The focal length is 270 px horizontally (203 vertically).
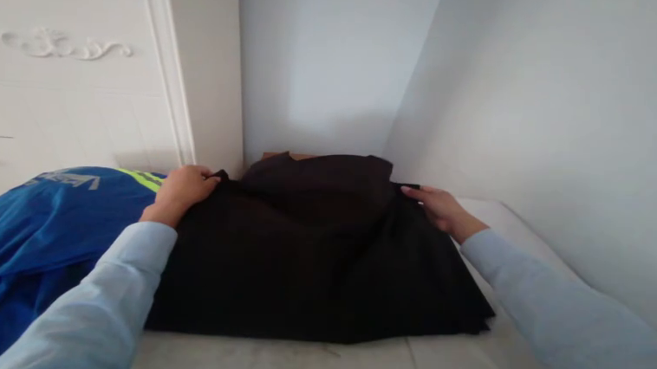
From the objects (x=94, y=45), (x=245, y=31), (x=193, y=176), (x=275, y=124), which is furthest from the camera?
(x=275, y=124)

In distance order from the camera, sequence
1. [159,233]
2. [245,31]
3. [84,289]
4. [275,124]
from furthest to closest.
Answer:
[275,124], [245,31], [159,233], [84,289]

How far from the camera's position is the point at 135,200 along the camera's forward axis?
18.39 inches

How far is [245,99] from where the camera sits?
1.201 meters

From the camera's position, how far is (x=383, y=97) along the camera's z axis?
49.65 inches

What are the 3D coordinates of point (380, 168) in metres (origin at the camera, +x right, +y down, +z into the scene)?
(0.085, -0.038, 0.461)

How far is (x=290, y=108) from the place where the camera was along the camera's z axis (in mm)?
1241

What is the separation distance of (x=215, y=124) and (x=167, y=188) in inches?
36.19

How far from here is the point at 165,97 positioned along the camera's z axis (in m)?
0.588

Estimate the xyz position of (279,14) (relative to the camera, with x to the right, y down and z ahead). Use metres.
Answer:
(-0.200, -0.919, 0.970)

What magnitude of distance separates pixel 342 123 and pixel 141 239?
1.166 metres

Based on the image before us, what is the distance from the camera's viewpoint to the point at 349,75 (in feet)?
3.816

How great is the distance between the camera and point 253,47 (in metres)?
1.046

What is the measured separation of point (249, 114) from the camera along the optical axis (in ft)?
4.102

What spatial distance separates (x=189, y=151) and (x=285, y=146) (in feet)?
2.239

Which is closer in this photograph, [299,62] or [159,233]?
[159,233]

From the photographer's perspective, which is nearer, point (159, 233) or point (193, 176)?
point (159, 233)

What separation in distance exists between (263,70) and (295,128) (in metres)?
0.390

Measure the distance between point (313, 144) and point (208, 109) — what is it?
0.554m

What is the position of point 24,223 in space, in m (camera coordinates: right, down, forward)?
(-0.424, 0.072, 0.359)

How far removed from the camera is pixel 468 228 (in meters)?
0.433

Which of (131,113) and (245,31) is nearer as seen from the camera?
(131,113)

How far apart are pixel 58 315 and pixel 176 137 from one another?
1.879ft
